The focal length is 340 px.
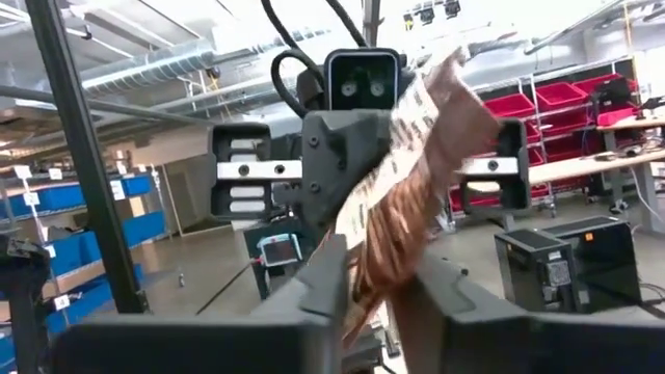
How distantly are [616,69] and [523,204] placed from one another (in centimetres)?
499.4

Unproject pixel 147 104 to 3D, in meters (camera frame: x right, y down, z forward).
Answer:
(-2.497, -1.133, 4.474)

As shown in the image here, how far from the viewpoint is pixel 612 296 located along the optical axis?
2.021 m

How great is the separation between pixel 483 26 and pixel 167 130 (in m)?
4.217

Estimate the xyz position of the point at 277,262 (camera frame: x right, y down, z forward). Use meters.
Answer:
(-0.453, 0.594, 2.736)

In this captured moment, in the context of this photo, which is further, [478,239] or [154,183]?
[154,183]

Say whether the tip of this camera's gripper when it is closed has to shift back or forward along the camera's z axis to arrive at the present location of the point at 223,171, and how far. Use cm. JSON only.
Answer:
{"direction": "forward", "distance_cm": 8.4}

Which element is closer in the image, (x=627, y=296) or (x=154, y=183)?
(x=627, y=296)

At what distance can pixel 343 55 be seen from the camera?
0.705 feet

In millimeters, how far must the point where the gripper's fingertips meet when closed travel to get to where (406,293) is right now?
30

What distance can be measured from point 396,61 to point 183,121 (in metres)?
4.766

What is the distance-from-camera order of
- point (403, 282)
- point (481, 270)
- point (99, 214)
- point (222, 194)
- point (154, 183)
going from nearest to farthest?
point (403, 282) < point (222, 194) < point (99, 214) < point (481, 270) < point (154, 183)

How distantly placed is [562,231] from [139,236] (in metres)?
4.078

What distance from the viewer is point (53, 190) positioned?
260.4 cm

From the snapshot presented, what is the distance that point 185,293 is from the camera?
3756 millimetres

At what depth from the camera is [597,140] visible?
3443mm

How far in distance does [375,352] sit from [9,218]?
2.898 meters

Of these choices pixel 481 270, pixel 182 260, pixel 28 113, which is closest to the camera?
pixel 481 270

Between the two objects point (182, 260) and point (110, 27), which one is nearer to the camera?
point (110, 27)

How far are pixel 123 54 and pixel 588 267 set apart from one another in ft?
16.850

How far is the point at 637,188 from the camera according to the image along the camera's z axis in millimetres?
3015

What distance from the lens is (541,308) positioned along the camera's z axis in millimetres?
1907

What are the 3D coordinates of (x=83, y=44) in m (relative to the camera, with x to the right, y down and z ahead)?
(-2.825, -1.638, 3.764)

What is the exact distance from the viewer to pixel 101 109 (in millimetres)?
4147

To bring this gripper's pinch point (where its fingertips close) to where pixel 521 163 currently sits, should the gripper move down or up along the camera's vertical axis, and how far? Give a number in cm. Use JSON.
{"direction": "up", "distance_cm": 3.3}

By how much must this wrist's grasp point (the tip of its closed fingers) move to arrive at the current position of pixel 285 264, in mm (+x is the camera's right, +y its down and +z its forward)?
(-408, 598, 2651)

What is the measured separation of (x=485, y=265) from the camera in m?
3.029
